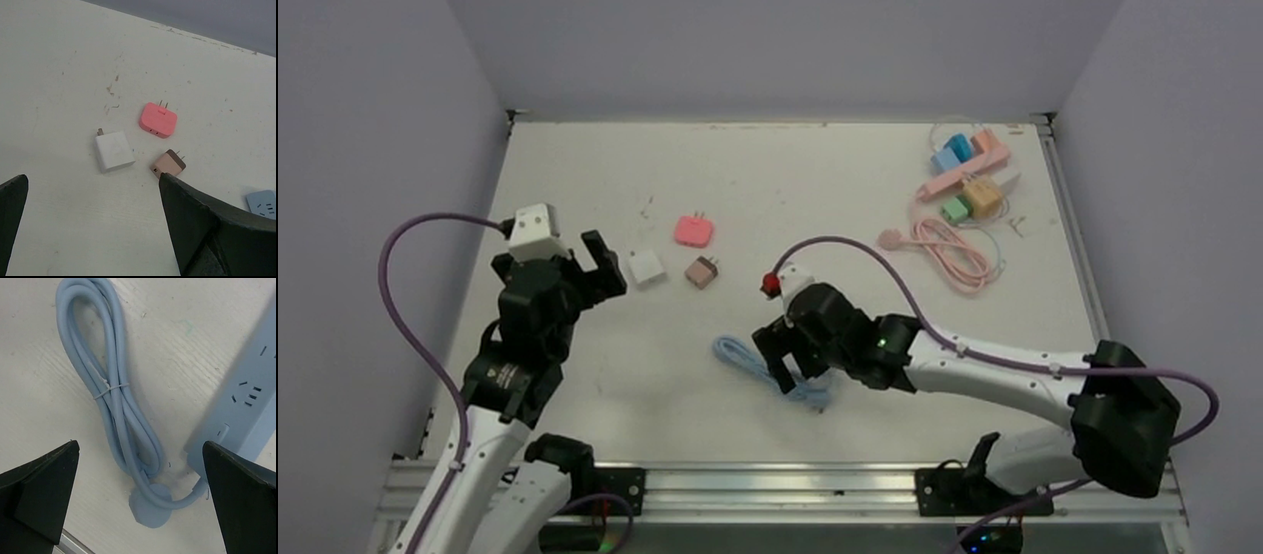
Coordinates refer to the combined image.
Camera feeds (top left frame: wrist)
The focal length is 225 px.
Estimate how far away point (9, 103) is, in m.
0.385
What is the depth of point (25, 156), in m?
0.355
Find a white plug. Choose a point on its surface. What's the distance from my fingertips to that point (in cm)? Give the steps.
Where the fingertips would meet: pixel (94, 177), depth: about 14.8 cm
White plug: pixel (114, 151), depth: about 35.4 cm
Ahead = object depth - fingertip depth = 35.4 - 14.8 = 20.6 cm
Right of the fingertips: about 2.1 cm
Down from the fingertips: about -0.7 cm
Straight-line distance = sqrt(ahead^2 + right^2 + down^2) = sqrt(20.6^2 + 2.1^2 + (-0.7)^2) = 20.7 cm
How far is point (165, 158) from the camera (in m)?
0.374
